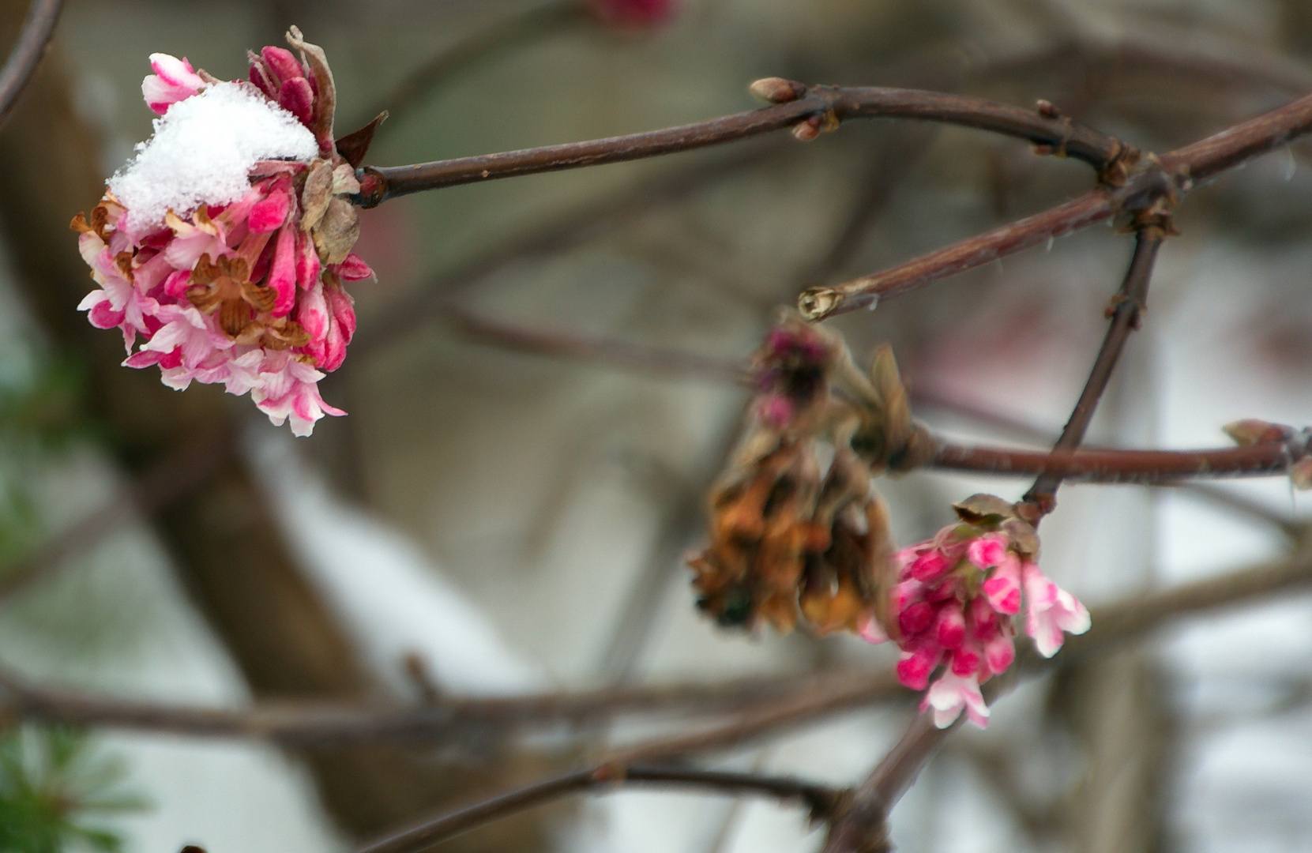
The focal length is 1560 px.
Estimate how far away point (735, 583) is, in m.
0.203
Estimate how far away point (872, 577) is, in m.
0.196
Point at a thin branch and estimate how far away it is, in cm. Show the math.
Position in the image: (750, 126)
Edges: (362, 174), (1118, 142)
Size in pixels = √((1118 − 362)² + (174 − 142)²) = 757 px
Physical size ≈ 9.5 cm
Depth = focal length × physical size ÷ size in pixels = 1560 × 9.5 ÷ 757 = 19.6 cm
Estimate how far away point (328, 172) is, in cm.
19.1
